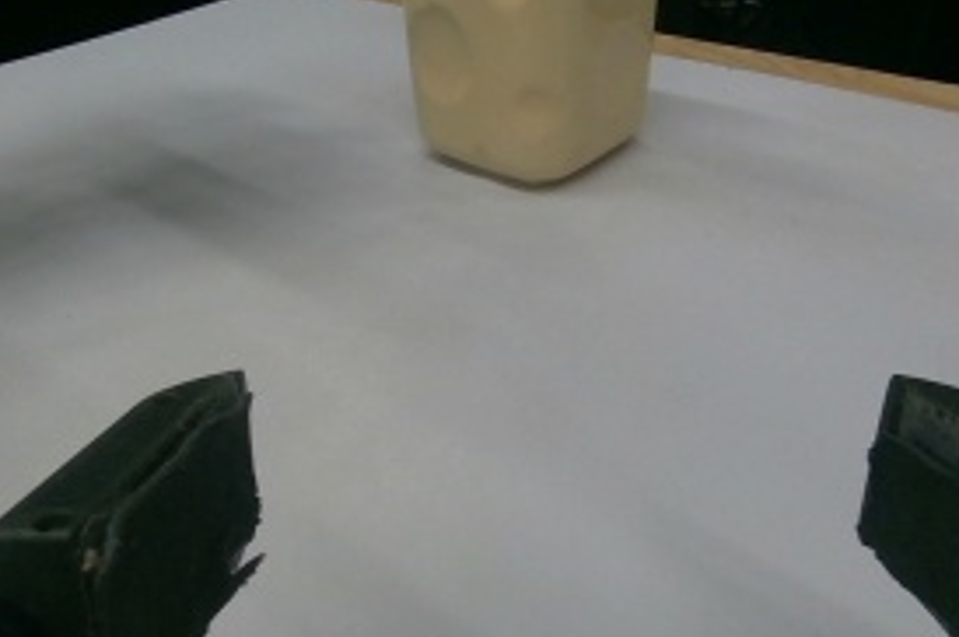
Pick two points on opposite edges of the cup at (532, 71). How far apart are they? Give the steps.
Real size ≈ 10.0 cm
Opposite edges: (411, 71), (649, 71)
Apparent size = 649 - 411 = 238 px
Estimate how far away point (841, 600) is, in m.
0.164
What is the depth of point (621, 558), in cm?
17.6
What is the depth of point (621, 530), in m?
0.182
